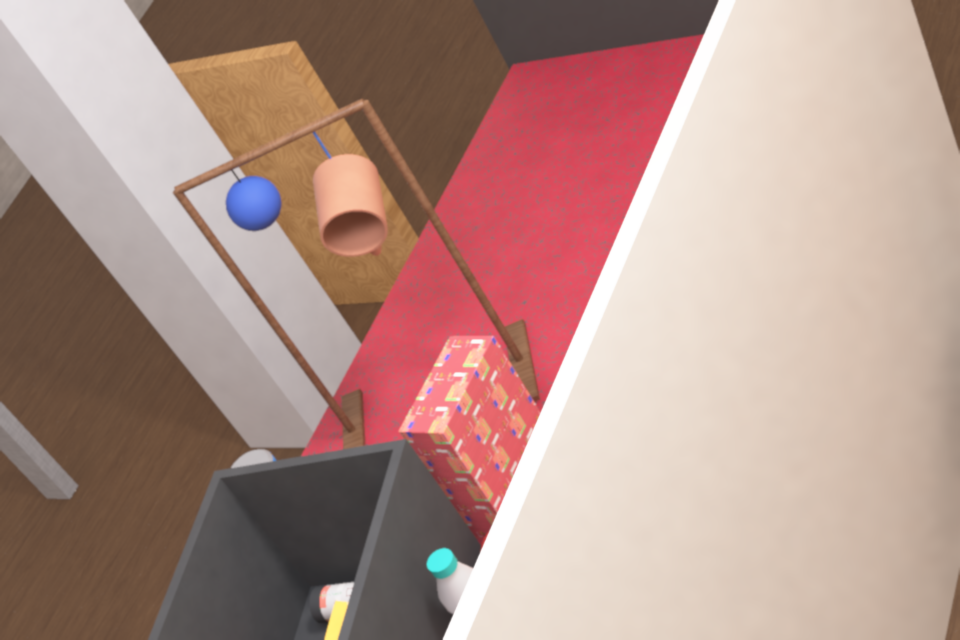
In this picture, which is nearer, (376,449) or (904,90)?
(376,449)

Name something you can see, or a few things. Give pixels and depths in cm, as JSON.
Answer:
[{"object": "mug", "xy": [350, 194], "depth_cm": 178.8}, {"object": "ball", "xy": [253, 203], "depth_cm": 182.8}]

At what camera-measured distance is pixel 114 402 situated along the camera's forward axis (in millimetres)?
3736

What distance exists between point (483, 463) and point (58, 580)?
1847 mm

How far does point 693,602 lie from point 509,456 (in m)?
0.325

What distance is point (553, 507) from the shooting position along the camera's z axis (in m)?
1.363

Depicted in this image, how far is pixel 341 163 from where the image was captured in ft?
5.977

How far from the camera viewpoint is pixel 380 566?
160.6 centimetres

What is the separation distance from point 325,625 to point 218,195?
1.335 m

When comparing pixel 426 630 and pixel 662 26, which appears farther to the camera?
pixel 662 26

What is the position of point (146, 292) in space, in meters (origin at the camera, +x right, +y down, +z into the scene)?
(-0.659, -0.054, 3.051)

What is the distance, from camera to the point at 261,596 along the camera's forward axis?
183.1cm

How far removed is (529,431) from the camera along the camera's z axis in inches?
73.19

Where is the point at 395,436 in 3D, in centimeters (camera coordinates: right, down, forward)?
(-11.3, 15.6, 207.0)

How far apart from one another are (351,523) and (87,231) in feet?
4.468

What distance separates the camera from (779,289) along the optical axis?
181.5cm

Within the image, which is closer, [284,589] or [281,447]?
[284,589]

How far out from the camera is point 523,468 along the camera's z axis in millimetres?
1350
